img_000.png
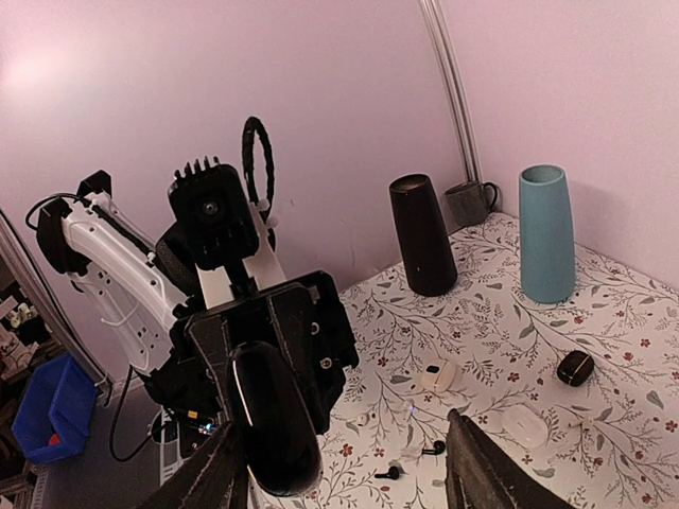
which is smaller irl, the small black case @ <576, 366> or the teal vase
The small black case.
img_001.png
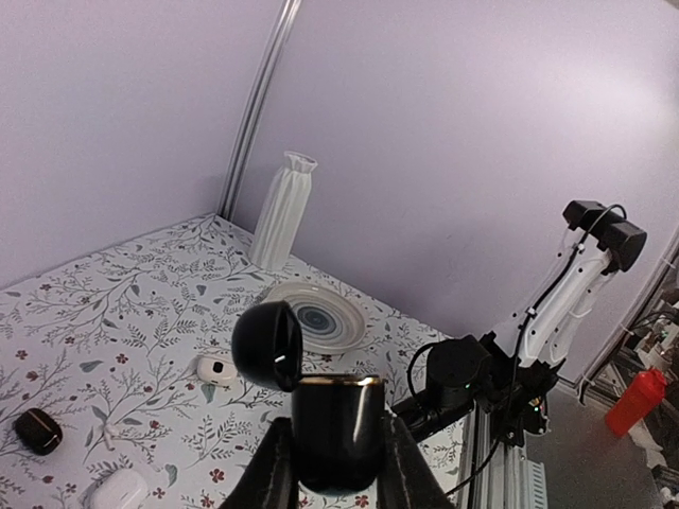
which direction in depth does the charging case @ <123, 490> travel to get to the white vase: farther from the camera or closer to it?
Farther.
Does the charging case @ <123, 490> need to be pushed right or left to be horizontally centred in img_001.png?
Right.
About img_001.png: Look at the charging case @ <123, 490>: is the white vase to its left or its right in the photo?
Right.
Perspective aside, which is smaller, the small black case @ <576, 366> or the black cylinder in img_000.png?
The small black case.
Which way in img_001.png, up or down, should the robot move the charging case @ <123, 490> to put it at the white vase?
Up.
